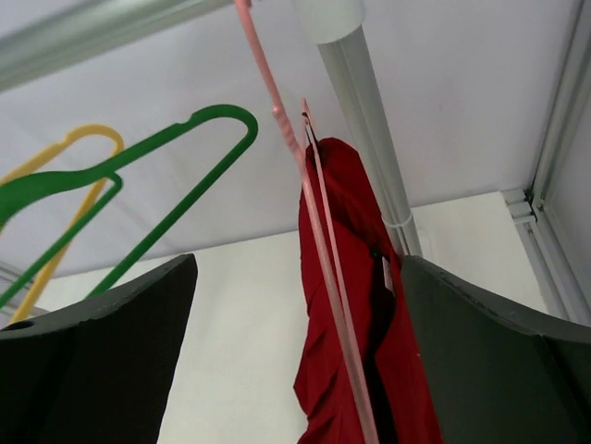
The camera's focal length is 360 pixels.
i need the depth for the spot at (570, 212)
In centimetres, please.
Answer: 53.6 cm
So how much further back is the spot at (252, 149) than the spot at (376, 27), then (centimetres)?
Answer: 14.9 cm
Order the spot at (47, 61) and the spot at (316, 350) by distance to the camera: which is closest?
Answer: the spot at (47, 61)
